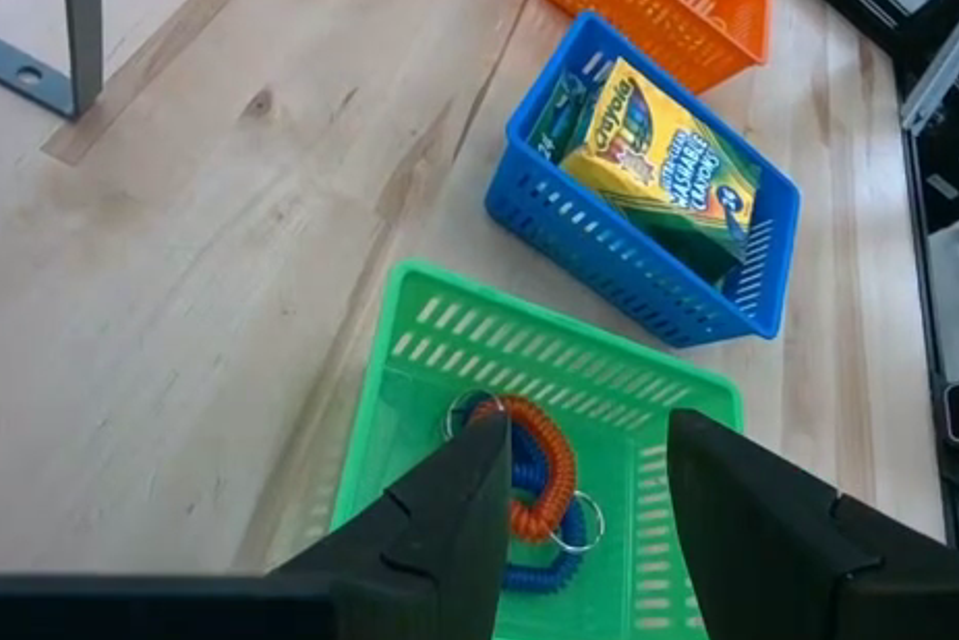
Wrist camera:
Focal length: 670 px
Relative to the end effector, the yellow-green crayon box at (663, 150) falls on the right.
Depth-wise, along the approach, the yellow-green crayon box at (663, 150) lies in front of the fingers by 237 millimetres.
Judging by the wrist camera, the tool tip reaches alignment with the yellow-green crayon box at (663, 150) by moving up.
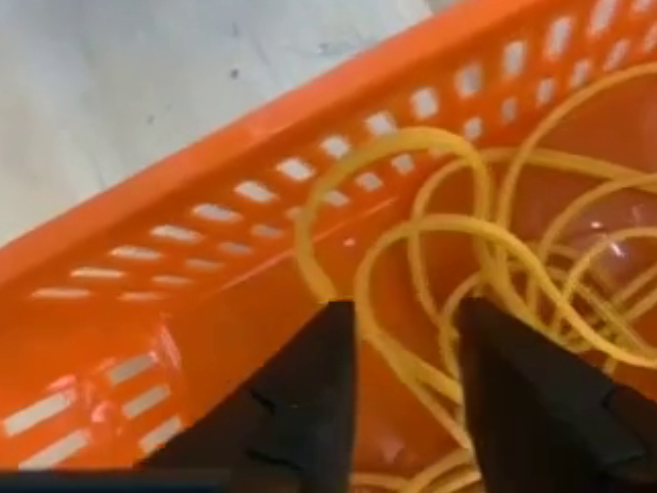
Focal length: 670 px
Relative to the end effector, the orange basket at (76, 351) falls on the left.
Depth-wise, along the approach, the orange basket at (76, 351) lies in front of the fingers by 5 millimetres.
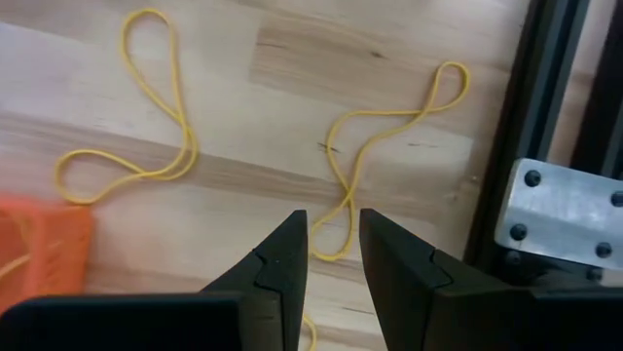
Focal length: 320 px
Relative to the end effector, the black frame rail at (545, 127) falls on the right.
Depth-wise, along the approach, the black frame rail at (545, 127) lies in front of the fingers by 79 millimetres.
